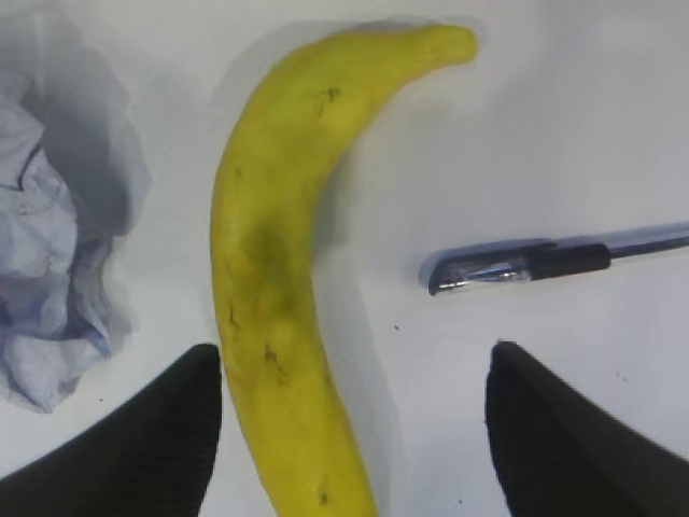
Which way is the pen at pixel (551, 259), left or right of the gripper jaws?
right
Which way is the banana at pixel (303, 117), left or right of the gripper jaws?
left
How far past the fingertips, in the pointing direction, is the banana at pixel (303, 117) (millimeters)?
55
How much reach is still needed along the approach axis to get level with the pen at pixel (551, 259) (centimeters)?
7.7
